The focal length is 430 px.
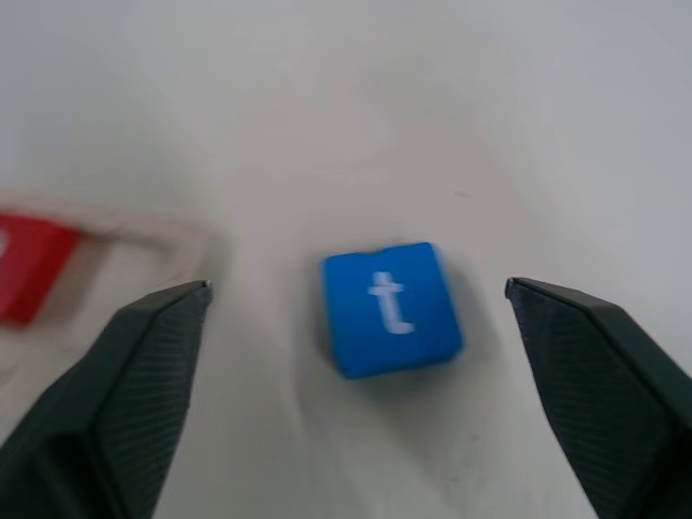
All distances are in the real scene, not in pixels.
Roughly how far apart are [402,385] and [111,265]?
0.300 ft

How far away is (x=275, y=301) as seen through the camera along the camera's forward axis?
4.88 inches

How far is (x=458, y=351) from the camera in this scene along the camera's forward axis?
10.4 cm

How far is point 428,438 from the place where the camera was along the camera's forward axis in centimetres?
10.6

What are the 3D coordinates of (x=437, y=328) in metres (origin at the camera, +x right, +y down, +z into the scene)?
(0.025, 0.017, 0.107)

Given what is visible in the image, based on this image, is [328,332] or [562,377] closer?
[562,377]

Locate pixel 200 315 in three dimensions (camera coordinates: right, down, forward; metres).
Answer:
(-0.031, 0.012, 0.095)

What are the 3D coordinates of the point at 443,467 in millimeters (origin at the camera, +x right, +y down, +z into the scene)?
(25, 50, 102)

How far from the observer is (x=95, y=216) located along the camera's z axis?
13.5cm

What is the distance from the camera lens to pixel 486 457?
0.102m

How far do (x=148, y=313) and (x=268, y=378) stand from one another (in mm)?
48

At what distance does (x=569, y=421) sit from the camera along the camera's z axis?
0.252 feet

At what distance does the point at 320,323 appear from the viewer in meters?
0.121

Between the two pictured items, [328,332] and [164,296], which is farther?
[328,332]

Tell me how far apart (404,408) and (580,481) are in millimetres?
44

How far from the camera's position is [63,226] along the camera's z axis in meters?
0.125

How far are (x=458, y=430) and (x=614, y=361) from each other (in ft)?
0.165

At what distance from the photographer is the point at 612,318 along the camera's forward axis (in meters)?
0.072

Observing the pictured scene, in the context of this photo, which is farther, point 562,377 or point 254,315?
point 254,315

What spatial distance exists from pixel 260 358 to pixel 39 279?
0.067 m
